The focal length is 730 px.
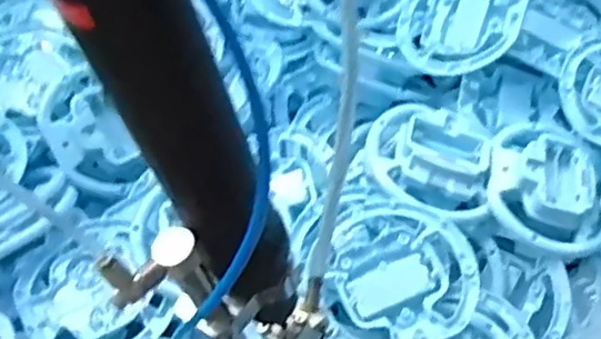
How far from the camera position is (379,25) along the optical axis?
597 mm

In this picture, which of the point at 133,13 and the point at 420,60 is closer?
the point at 133,13

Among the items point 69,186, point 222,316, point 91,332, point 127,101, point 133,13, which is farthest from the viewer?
point 69,186

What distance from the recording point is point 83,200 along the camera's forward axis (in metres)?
0.588

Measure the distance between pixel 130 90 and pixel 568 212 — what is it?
0.345m

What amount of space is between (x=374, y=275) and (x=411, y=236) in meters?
0.036

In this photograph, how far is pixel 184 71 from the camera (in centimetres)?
23.5

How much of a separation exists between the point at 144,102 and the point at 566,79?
1.206ft

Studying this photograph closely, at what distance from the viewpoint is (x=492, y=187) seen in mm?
487

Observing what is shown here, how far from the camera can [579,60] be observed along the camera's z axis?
1.713 ft

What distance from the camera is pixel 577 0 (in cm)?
58.0

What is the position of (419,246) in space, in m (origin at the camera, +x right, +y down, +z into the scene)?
(0.077, 0.049, 0.462)

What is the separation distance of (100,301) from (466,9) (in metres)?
0.340

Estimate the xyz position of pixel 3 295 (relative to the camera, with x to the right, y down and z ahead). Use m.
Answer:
(-0.192, 0.082, 0.488)

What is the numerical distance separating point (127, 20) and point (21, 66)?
0.418 metres

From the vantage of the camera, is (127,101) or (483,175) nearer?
(127,101)

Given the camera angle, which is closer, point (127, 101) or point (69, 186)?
point (127, 101)

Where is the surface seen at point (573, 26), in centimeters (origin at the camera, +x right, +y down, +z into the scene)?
(21.6, -11.3, 56.6)

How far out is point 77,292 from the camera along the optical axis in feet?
1.557

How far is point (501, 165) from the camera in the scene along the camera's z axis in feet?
1.621

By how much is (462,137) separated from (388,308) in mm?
139

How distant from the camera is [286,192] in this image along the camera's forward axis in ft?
1.703

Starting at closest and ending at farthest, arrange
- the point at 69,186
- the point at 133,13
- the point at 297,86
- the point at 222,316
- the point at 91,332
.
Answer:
the point at 133,13, the point at 222,316, the point at 91,332, the point at 69,186, the point at 297,86
